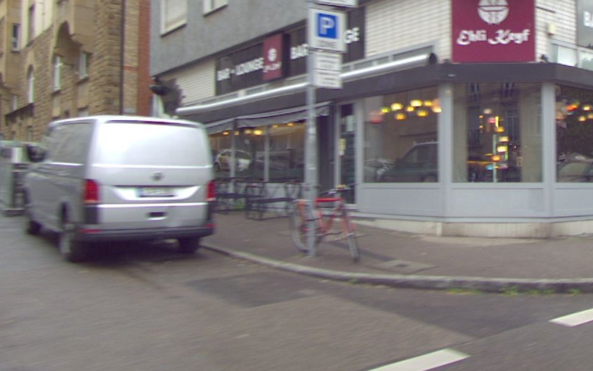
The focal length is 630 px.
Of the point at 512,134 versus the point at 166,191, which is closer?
the point at 166,191

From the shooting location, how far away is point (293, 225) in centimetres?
940

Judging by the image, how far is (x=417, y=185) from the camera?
34.8 ft

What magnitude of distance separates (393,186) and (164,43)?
1197 centimetres

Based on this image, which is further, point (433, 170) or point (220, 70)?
point (220, 70)

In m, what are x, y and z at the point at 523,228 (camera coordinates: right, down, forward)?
(3.63, 0.68, 9.73)

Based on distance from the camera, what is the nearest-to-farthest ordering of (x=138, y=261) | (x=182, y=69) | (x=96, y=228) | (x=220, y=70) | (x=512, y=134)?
(x=96, y=228)
(x=138, y=261)
(x=512, y=134)
(x=220, y=70)
(x=182, y=69)

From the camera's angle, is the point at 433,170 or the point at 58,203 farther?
the point at 433,170

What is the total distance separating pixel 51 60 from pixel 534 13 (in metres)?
29.2

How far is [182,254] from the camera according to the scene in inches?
382

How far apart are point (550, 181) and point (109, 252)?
6.84 metres

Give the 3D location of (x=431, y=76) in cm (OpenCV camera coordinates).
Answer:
(219, -169, 991)

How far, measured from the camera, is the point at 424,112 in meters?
10.5

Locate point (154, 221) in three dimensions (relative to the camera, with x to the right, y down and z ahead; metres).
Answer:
(-1.87, 0.45, 8.94)

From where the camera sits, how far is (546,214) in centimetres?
963

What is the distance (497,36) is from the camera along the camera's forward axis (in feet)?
32.9

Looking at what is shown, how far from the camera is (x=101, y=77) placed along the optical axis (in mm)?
26271

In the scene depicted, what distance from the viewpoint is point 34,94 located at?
36822 mm

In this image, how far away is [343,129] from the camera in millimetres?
12564

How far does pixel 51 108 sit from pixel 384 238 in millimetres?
28099

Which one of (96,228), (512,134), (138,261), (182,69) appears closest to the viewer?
(96,228)

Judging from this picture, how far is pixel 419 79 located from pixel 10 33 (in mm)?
39812

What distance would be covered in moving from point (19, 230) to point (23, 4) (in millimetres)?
32113
